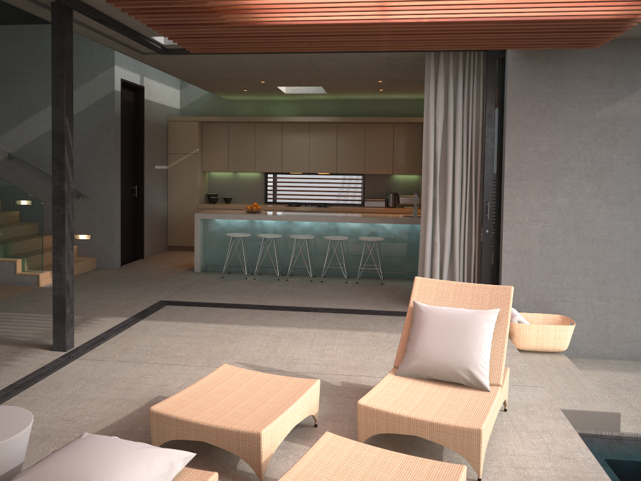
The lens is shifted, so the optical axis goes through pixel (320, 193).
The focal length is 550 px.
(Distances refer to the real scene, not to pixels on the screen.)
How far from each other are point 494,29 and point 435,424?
3.19 m

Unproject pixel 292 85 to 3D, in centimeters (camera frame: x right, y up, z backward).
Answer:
(-45, 176, -896)

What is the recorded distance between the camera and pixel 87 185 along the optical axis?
339 inches

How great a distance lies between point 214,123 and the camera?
10658 mm

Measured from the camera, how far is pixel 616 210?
18.4 feet

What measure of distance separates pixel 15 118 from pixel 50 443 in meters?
6.94

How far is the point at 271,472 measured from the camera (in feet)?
9.60

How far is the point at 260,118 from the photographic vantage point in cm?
1031

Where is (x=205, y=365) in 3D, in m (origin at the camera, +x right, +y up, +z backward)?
(-0.94, -1.40, -4.51)

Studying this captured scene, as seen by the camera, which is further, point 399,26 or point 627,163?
point 627,163

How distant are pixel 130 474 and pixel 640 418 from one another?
3961mm

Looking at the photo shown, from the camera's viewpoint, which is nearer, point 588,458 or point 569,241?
point 588,458

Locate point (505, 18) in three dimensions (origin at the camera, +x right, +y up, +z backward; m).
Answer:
(1.43, 1.35, -4.26)

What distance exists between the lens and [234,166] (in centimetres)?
1065

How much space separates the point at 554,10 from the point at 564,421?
9.30 feet

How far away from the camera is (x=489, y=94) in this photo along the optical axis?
5931 mm

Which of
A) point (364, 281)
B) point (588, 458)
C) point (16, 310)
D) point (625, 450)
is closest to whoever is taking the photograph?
point (588, 458)

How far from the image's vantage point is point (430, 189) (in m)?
6.19

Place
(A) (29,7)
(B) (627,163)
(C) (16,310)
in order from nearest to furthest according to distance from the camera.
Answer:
(A) (29,7) → (B) (627,163) → (C) (16,310)

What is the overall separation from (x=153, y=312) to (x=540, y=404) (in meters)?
4.06

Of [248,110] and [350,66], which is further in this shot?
[248,110]

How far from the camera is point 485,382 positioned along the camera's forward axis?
3357 mm

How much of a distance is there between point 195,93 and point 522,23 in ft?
26.0
